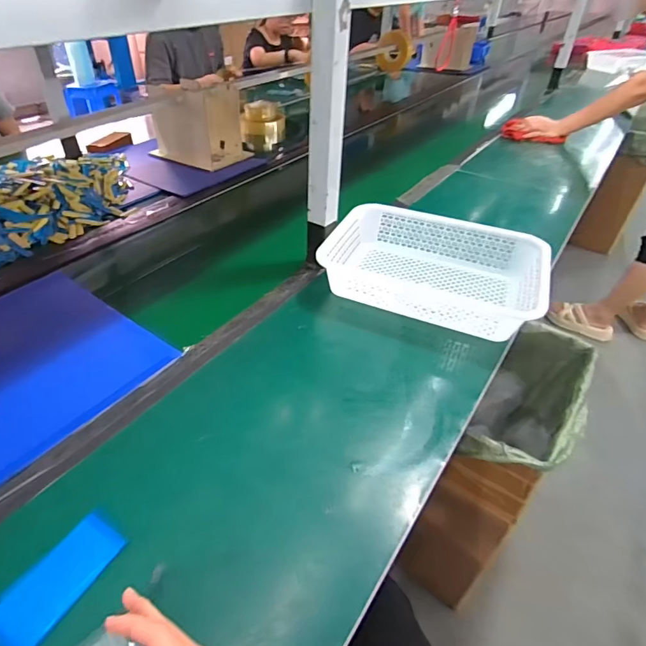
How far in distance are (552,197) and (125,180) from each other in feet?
5.15

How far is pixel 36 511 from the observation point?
1.399 ft

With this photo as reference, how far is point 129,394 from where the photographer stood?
1.849 ft

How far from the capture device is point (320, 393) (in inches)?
23.53

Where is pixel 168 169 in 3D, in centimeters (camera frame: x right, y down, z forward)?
(-47.4, -46.6, 122.7)

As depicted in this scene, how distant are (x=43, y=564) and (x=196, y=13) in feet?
1.98

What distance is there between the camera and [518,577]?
1132 mm

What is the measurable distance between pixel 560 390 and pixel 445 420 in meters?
0.56

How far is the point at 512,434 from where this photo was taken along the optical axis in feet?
3.76

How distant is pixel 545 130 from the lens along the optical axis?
61.72 inches

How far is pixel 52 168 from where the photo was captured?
103.7 centimetres

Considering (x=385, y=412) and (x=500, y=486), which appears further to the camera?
(x=500, y=486)

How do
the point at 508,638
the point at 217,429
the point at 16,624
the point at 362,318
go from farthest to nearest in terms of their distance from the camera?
the point at 508,638 > the point at 362,318 > the point at 217,429 > the point at 16,624

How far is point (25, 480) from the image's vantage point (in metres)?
0.46

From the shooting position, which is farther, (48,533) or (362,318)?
(362,318)

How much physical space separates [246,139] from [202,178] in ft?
1.77

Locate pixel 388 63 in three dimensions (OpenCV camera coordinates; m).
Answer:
(0.327, -1.342, 2.197)

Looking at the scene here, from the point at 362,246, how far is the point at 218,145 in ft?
2.45

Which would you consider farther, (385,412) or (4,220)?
(4,220)

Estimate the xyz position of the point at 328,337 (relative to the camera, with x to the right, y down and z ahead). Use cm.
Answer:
(0.5, 2.5, 70.5)

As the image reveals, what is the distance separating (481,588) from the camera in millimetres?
1133

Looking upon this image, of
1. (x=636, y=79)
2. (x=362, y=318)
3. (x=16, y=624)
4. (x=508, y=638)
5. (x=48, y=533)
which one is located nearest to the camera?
(x=16, y=624)

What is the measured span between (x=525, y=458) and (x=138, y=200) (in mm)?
1036
